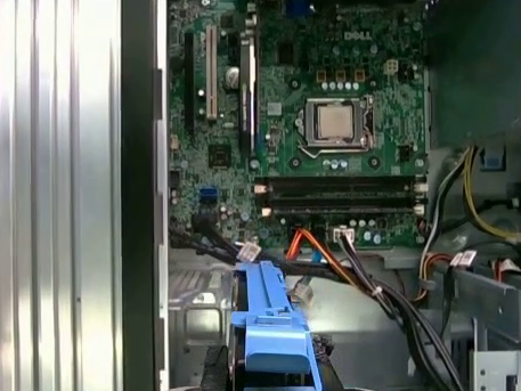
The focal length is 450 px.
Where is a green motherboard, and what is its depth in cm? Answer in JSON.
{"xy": [310, 100], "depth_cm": 42.3}
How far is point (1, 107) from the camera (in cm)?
44.3
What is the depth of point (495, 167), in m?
0.44
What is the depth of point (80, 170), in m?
0.44
